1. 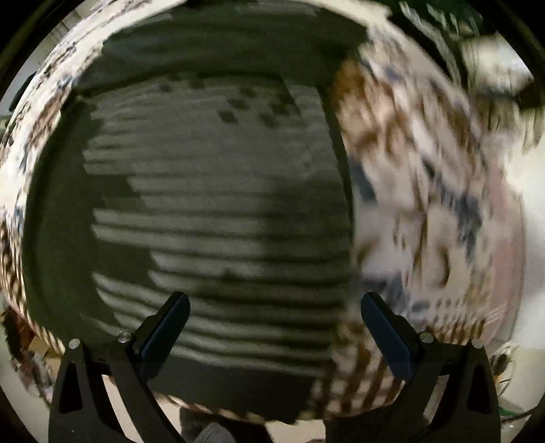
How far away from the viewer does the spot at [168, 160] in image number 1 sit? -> about 191 millimetres
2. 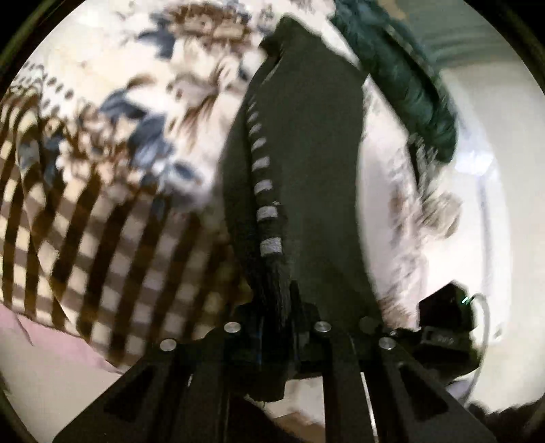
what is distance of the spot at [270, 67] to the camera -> about 217 millimetres
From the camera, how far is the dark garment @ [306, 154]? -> about 275 millimetres
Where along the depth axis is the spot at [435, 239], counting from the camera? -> about 653 millimetres
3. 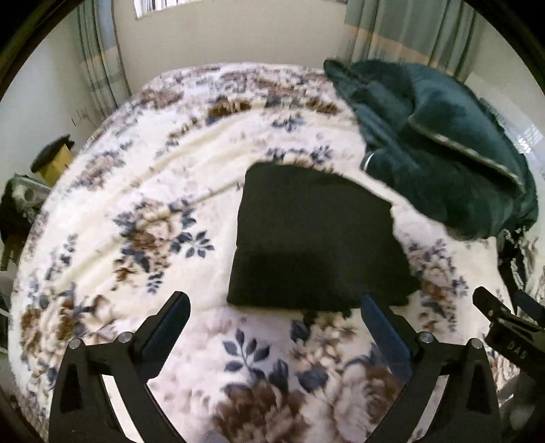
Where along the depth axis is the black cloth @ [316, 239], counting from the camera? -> about 335 millimetres
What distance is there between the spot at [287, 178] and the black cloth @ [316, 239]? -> about 137 millimetres
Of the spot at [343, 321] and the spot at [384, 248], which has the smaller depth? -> the spot at [343, 321]
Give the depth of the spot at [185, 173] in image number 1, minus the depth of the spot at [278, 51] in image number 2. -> -39 millimetres
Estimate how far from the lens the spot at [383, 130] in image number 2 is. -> about 514 millimetres
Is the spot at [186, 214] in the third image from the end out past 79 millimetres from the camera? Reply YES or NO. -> YES
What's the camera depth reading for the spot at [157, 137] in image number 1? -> about 194 millimetres
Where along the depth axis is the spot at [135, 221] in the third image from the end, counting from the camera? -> about 180 millimetres
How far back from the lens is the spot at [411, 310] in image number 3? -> about 297 millimetres
